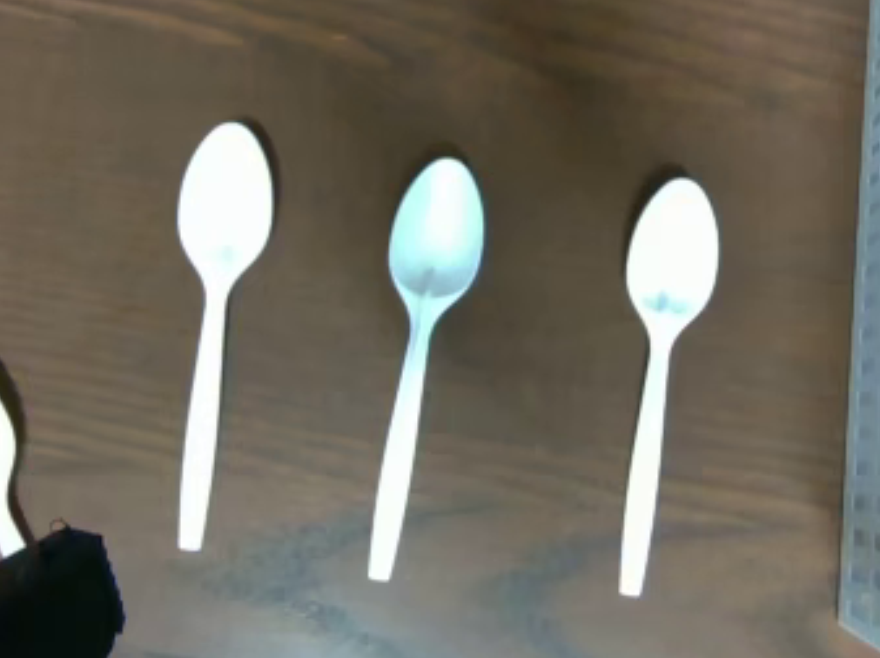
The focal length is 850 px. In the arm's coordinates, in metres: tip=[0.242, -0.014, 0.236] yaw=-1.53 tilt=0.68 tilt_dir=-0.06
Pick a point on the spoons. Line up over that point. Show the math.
Spoons: at (437, 236)
Where the gripper would land: (445, 500)
Offset right in the image ≈ -0.007 m
Offset up in the image ≈ 0.104 m
Image right, in the arm's axes = (cos(yaw), sin(yaw)) = (cos(-1.53), sin(-1.53)) = (0.041, -0.999)
Image up, in the arm's axes = (-sin(yaw), cos(yaw)) = (0.999, 0.041)
Move = offset right × image right + offset up × image up = -0.007 × (0.041, -0.999) + 0.104 × (0.999, 0.041) = (0.104, 0.011) m
New position = tip + move = (0.242, -0.014) + (0.104, 0.011) = (0.346, -0.003) m
Distance to move = √(0.104² + 0.011²) = 0.105 m
Already lined up (within 0.02 m)? 0.105 ≥ 0.02, so no
